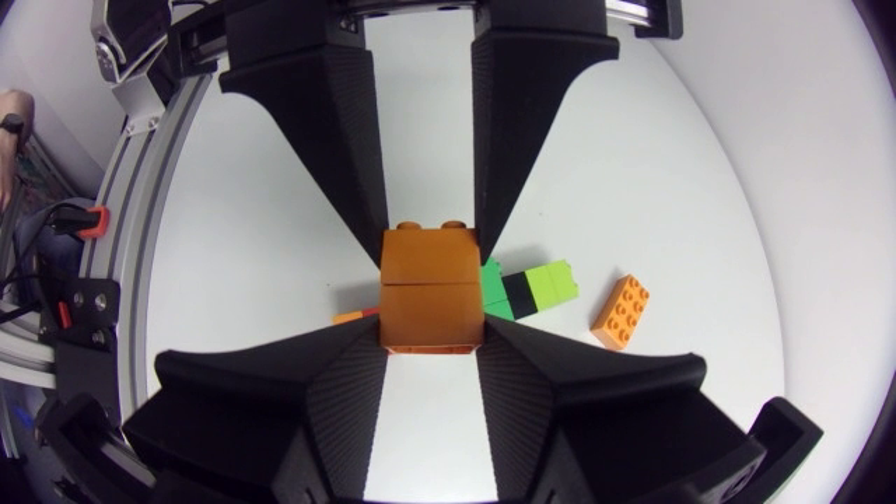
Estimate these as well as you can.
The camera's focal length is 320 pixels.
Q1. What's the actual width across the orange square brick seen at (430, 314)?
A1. 2.1 centimetres

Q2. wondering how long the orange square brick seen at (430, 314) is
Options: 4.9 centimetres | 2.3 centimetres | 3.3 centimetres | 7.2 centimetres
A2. 3.3 centimetres

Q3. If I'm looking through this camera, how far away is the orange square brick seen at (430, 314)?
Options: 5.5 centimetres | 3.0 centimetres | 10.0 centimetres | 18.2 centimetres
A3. 10.0 centimetres

